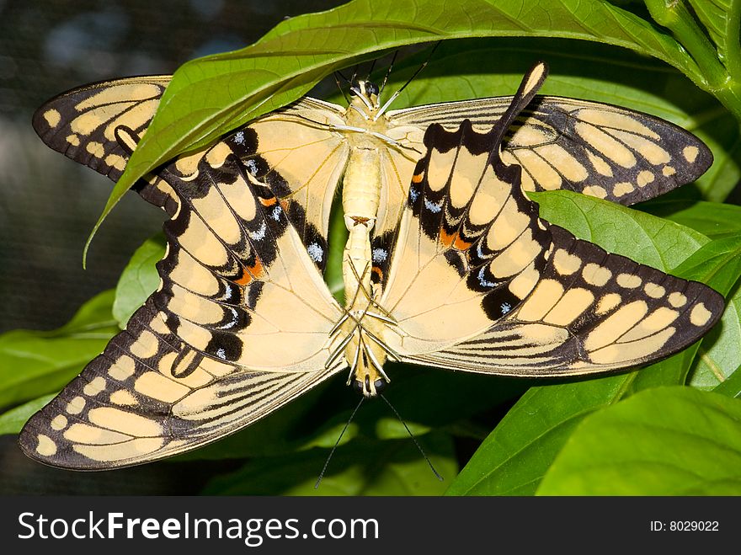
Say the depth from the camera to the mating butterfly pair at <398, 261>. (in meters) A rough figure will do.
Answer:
Approximately 0.19 m
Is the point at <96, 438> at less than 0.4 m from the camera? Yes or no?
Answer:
Yes
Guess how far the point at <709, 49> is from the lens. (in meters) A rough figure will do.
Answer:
Approximately 0.18 m
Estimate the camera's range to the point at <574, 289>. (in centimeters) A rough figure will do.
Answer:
Approximately 18 cm
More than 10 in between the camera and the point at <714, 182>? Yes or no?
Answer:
No
